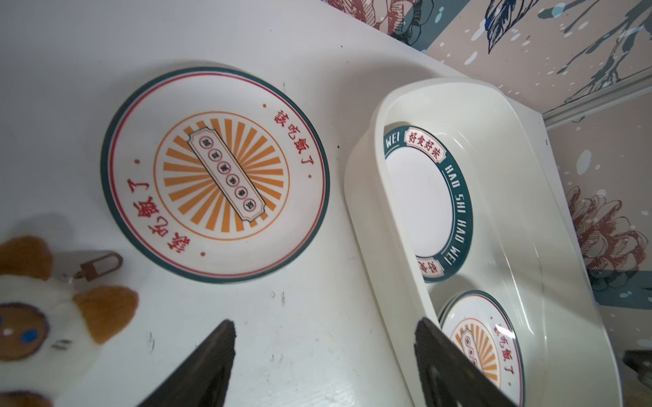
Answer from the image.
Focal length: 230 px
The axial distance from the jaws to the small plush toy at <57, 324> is 2 centimetres.
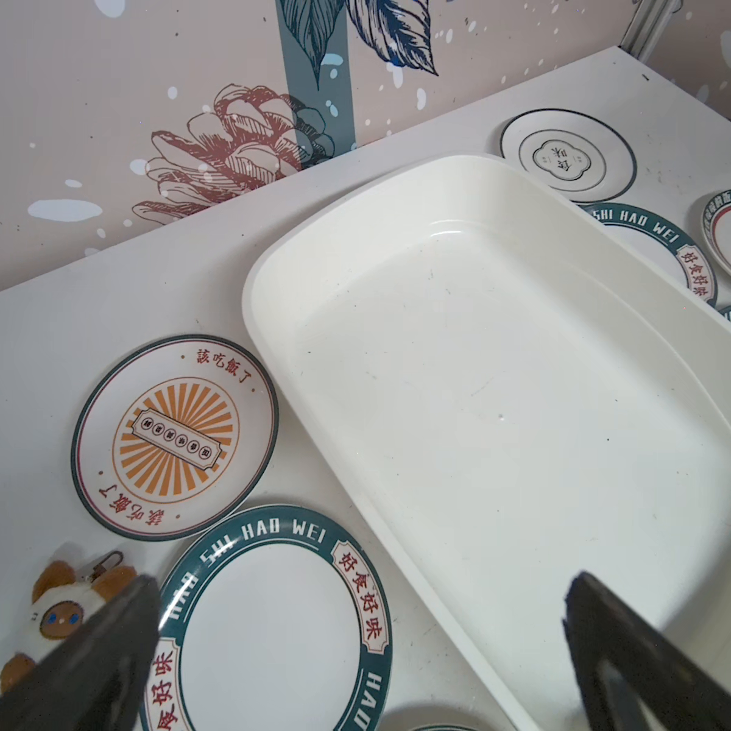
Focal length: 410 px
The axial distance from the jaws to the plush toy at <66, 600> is 13 centimetres.
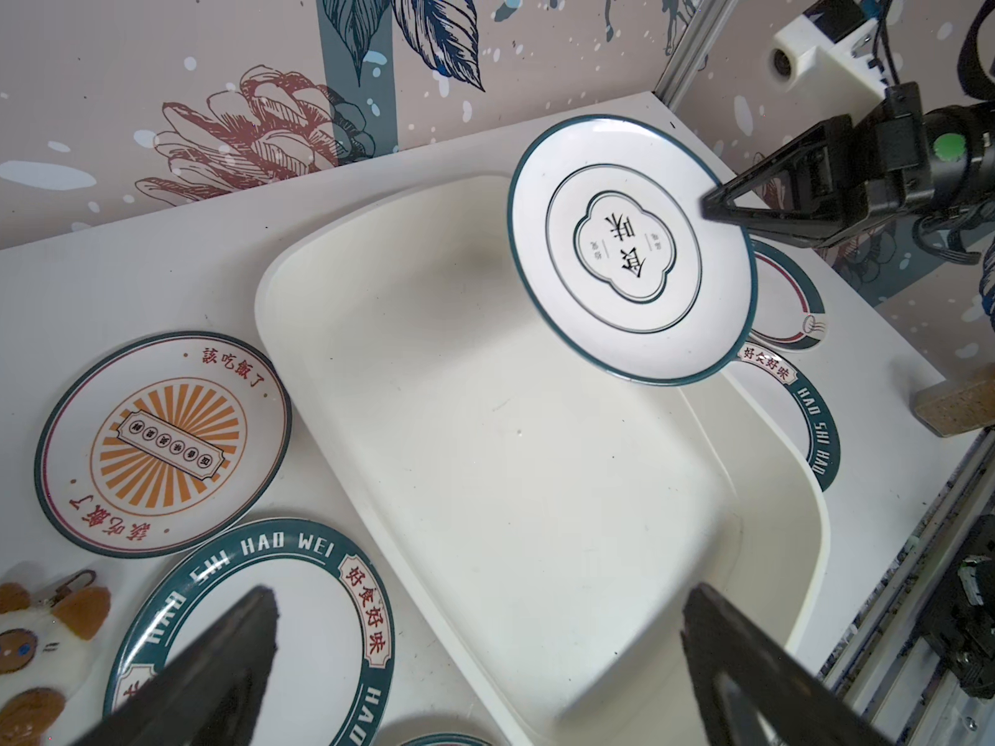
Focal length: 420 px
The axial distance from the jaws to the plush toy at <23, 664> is 9 centimetres.
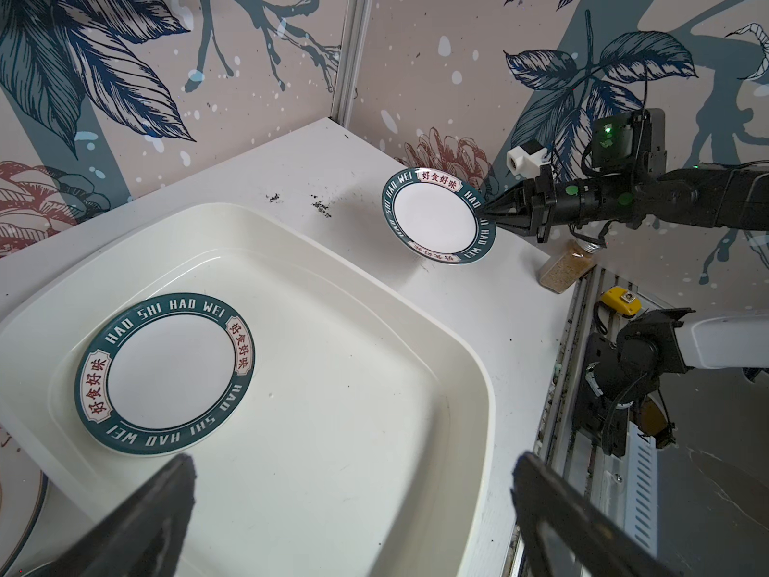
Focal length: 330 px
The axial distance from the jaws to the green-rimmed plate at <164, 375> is 24 centimetres.
